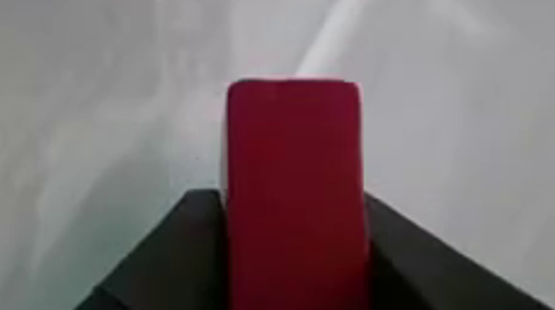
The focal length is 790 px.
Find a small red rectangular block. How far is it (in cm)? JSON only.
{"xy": [296, 219], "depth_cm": 8.6}
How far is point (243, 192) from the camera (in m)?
0.087
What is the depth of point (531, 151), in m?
0.263
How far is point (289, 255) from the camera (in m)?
0.085
